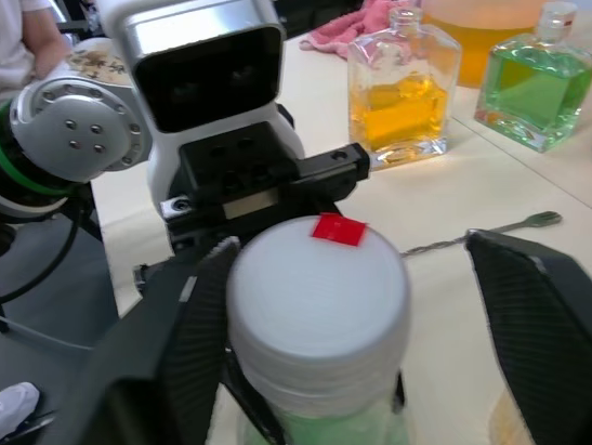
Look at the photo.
true distance the long spoon at (x=535, y=221) to pixel (x=317, y=367): 34 centimeters.
estimated depth of pixel (x=284, y=237): 10 centimeters.
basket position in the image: Basket not visible.
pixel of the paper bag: Paper bag not found.
